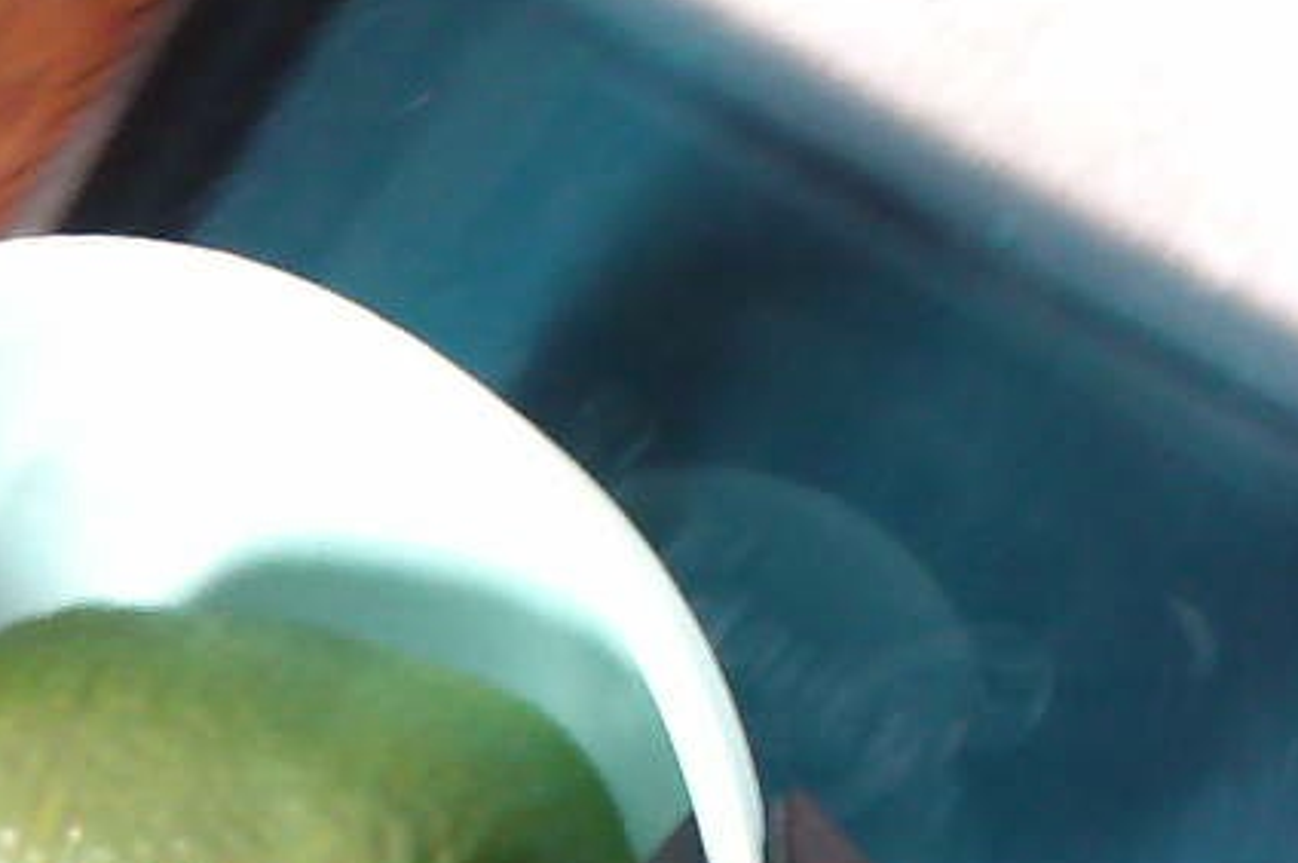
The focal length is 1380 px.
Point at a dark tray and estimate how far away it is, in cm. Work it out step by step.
Position in the image: (1262, 723)
Opposite edges: (779, 789), (1114, 244)
Apparent size = √((1114 - 779)² + (789 - 244)²) = 640 px
Physical size ≈ 9.3 cm
Distance = focal length · physical size / apparent size = 1380 · 9.3 / 640 = 20.1 cm
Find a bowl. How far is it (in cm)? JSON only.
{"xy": [4, 433], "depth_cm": 13.1}
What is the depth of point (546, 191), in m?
0.219
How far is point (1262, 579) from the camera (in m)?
0.190
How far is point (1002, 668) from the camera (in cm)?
19.7
